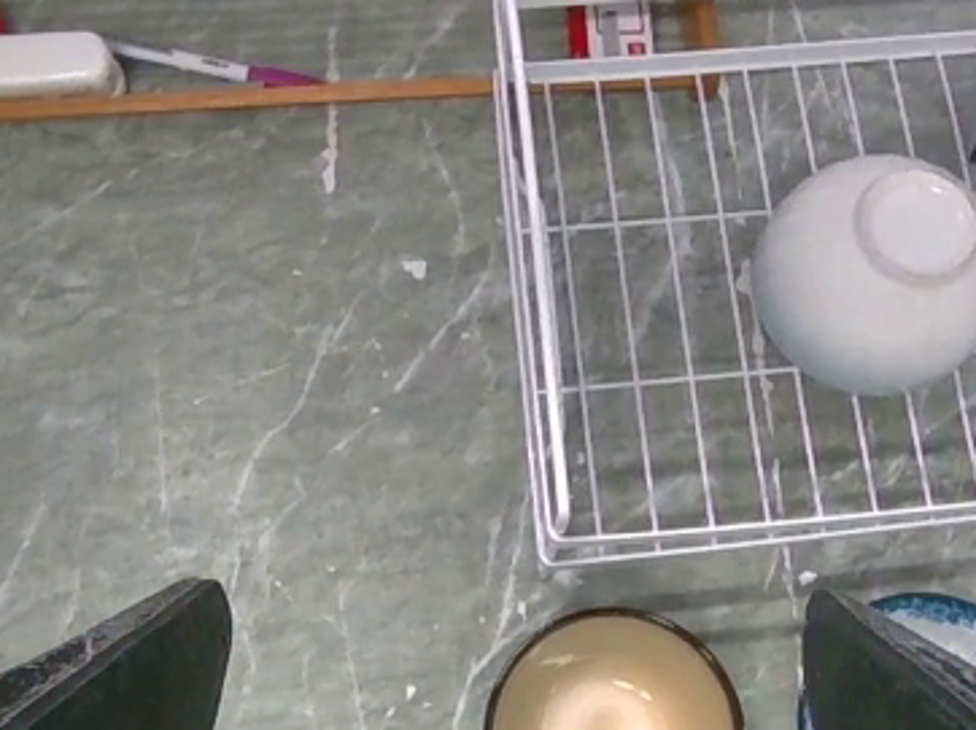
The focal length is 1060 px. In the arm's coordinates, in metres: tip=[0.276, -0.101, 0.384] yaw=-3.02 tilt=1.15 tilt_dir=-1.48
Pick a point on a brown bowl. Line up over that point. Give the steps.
Brown bowl: at (616, 723)
Going straight down, the gripper lands at: (481, 723)
Offset right in the picture: about 0.065 m
Offset up in the picture: about 0.003 m
Picture right, in the arm's axes = (cos(yaw), sin(yaw)) = (cos(-3.02), sin(-3.02)) = (-0.993, -0.121)
Picture up, in the arm's axes = (-sin(yaw), cos(yaw)) = (0.121, -0.993)
Move = offset right * picture right + offset up * picture up = 0.065 * (-0.993, -0.121) + 0.003 * (0.121, -0.993) = (-0.064, -0.011) m
Target = tip + move = (0.276, -0.101) + (-0.064, -0.011) = (0.212, -0.112) m
Distance to move = sqrt((-0.064)^2 + (-0.011)^2) = 0.065 m
Already lined up (within 0.02 m)? 0.065 >= 0.02, so no
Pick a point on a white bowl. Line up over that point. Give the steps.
White bowl: at (880, 273)
Going straight down, the gripper lands at: (481, 723)
Offset right in the picture: about 0.172 m
Offset up in the picture: about 0.193 m
Picture right, in the arm's axes = (cos(yaw), sin(yaw)) = (cos(-3.02), sin(-3.02)) = (-0.993, -0.121)
Picture up, in the arm's axes = (-sin(yaw), cos(yaw)) = (0.121, -0.993)
Move = offset right * picture right + offset up * picture up = 0.172 * (-0.993, -0.121) + 0.193 * (0.121, -0.993) = (-0.147, -0.212) m
Target = tip + move = (0.276, -0.101) + (-0.147, -0.212) = (0.129, -0.313) m
Distance to move = sqrt((-0.147)^2 + (-0.212)^2) = 0.258 m
Already lined up (within 0.02 m)? 0.258 >= 0.02, so no
